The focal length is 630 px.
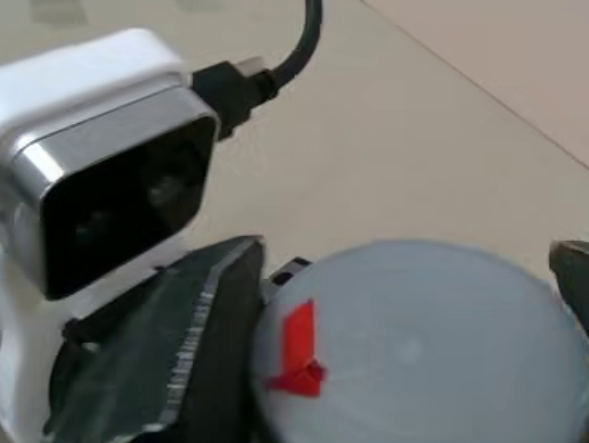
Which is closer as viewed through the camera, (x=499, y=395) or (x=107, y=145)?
(x=499, y=395)

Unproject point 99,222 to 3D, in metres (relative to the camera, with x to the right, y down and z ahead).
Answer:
(-0.038, 0.000, 0.129)

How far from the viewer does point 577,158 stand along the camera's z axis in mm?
410

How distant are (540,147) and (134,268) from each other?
1.118ft

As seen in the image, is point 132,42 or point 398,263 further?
point 132,42

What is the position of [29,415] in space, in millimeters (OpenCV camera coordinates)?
(-64, 47, 162)

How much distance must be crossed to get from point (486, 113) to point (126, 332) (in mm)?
432

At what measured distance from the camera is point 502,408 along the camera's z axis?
7.3 cm

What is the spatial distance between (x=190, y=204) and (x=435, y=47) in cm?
45.9

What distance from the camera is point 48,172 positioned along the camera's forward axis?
0.368ft

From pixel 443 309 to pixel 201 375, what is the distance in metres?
0.03

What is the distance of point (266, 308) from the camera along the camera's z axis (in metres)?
0.09

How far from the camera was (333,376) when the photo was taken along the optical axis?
78 mm

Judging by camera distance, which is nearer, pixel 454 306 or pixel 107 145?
pixel 454 306

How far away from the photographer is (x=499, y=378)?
0.250ft

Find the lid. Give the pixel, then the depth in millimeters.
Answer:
(417, 376), 77 millimeters

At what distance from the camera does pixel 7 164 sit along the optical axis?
0.374ft

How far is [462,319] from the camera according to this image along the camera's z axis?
8.3 cm
